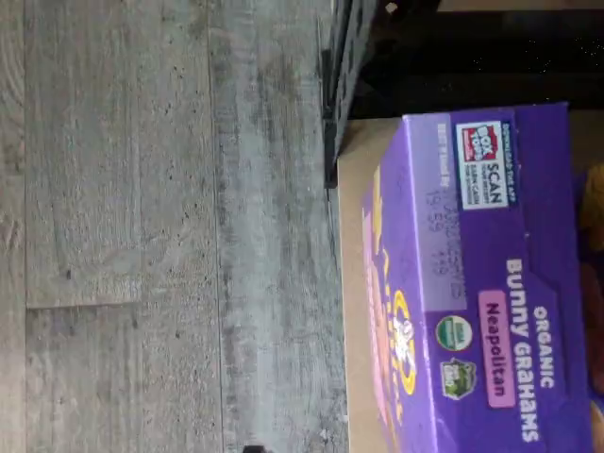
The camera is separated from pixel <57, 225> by 16.9 inches.
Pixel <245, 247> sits 17.0 inches from the camera.
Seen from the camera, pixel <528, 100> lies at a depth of 13.6 inches.
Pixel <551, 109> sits 6.4 inches from the camera.
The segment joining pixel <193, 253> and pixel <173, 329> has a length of 2.3 inches.
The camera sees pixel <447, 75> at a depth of 12.4 inches.
